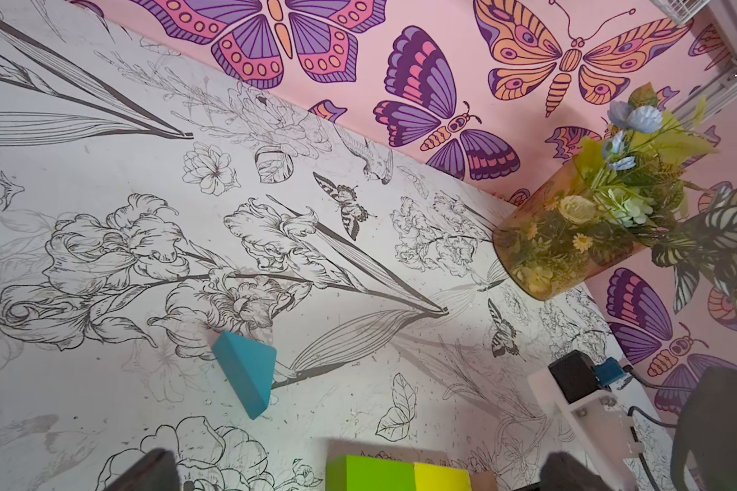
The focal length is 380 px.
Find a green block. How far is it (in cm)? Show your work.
Location: (370, 484)
Edges: (326, 483), (415, 484)
Size in the image = √((415 − 326)² + (484 − 483)²) = 89 px
Real size ≈ 6.6 cm
Depth = focal length × real size ÷ size in the image = 380 × 6.6 ÷ 89 = 28.2 cm
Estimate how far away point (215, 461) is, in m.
0.24
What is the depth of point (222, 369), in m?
0.28
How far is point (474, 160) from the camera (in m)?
0.72
